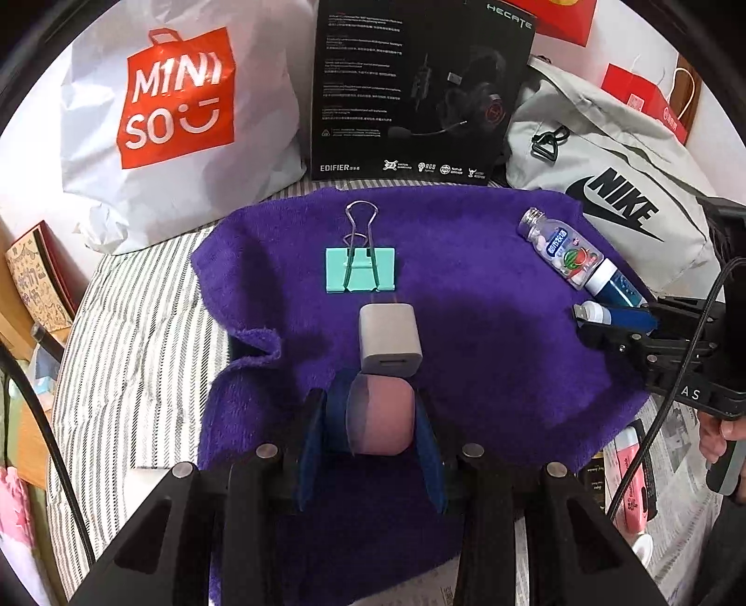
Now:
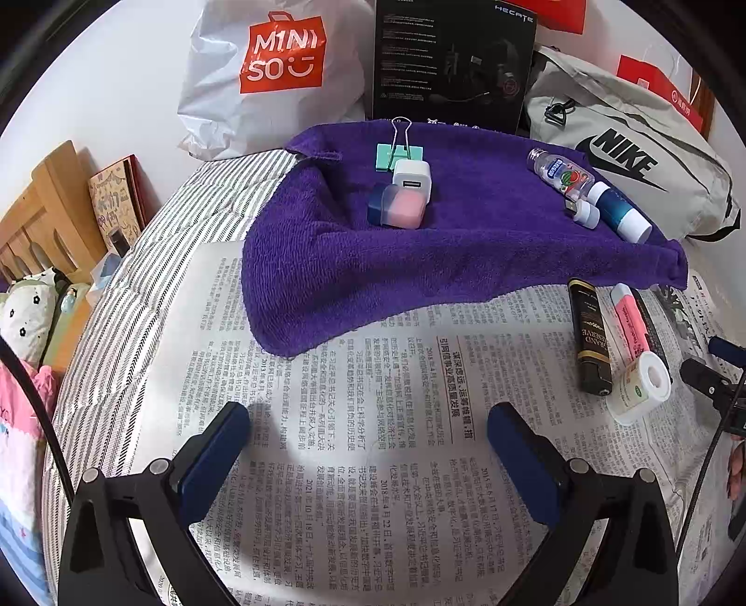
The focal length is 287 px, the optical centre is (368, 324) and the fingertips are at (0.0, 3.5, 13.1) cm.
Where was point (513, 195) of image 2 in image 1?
[508, 307]
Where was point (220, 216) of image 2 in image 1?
[133, 397]
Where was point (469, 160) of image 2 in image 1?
[446, 237]
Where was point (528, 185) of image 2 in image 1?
[523, 270]
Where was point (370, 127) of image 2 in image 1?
[312, 207]
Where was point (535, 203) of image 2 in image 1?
[534, 309]
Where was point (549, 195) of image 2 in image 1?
[549, 282]
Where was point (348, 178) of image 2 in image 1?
[290, 325]
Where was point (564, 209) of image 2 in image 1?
[571, 312]
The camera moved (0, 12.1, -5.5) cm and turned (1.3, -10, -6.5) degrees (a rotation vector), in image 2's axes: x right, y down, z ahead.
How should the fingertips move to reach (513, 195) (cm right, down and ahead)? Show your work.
Match in image 1: (508, 307)
Lens distortion: too large to triangulate
Estimated depth ~ 21.6 cm
Right of the camera ~ 13.0 cm
Down from the camera ~ -11.6 cm
Offset = (right, down, depth) - fingertips = (13.0, -11.6, 21.6) - (0.0, 3.5, 13.1) = (13.0, -15.1, 8.5) cm
Between the fingers? no
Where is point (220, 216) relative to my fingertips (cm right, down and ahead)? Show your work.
Match in image 1: (133, 397)
Lens distortion: too large to triangulate
Estimated depth ~ 20.1 cm
Right of the camera ~ -12.2 cm
Down from the camera ~ -8.8 cm
Offset = (right, down, depth) - fingertips = (-12.2, -8.8, 20.1) - (0.0, 3.5, 13.1) = (-12.2, -12.3, 7.0) cm
Between the fingers? no
